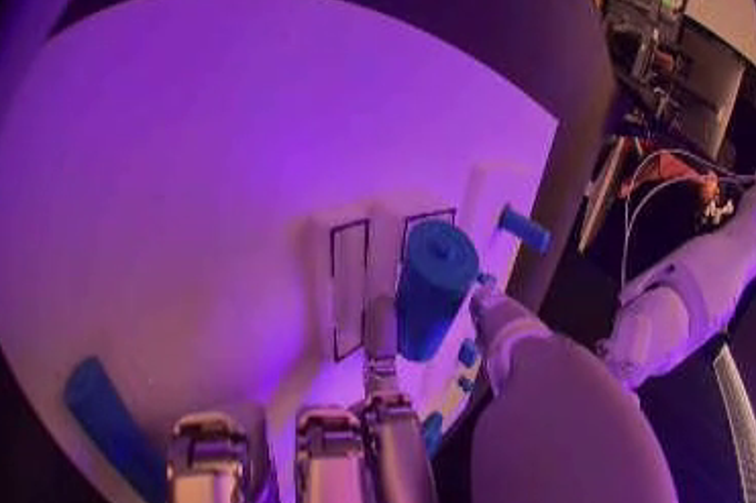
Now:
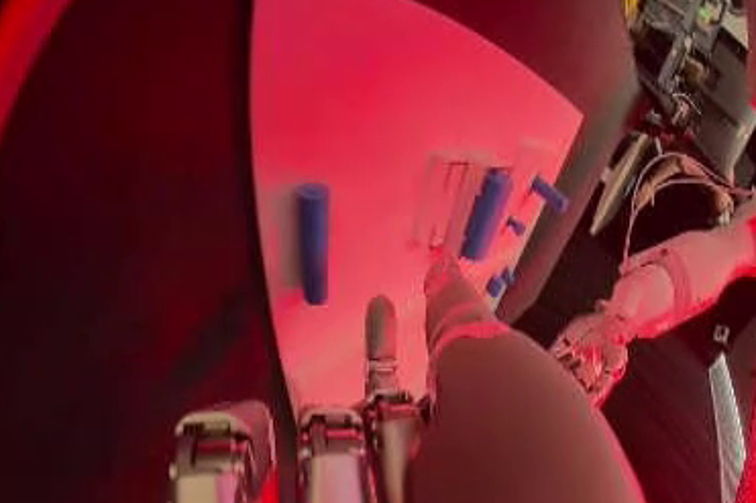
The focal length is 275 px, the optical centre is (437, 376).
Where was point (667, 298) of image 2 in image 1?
[679, 323]
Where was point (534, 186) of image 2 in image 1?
[504, 222]
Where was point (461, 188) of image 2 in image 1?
[370, 261]
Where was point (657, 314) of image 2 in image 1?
[669, 346]
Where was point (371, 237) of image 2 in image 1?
[235, 377]
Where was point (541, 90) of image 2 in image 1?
[493, 88]
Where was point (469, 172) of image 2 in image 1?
[377, 233]
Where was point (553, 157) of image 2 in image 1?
[526, 180]
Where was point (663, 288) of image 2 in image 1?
[673, 312]
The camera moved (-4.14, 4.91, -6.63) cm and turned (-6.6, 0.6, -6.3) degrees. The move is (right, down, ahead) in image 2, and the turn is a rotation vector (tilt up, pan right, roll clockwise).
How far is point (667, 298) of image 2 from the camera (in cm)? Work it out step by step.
In image 1: (679, 323)
Lens distortion: too large to triangulate
Depth by eye: about 31.5 cm
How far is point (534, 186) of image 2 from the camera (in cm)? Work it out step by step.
In image 1: (504, 222)
Lens distortion: too large to triangulate
Depth by eye: about 26.9 cm
